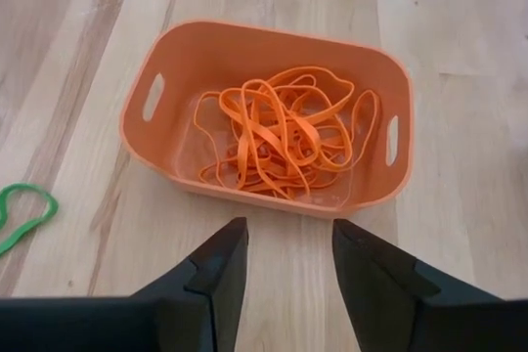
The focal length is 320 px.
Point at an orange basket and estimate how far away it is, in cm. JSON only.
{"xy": [207, 55], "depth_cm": 21.5}
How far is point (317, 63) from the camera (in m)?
0.21
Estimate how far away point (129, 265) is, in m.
0.20
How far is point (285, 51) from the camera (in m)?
0.20
